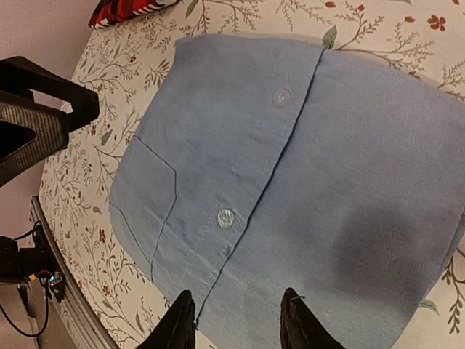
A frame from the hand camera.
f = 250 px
[INFO] jaw tip to the cloth at [302, 167] distance (cm): 8.5
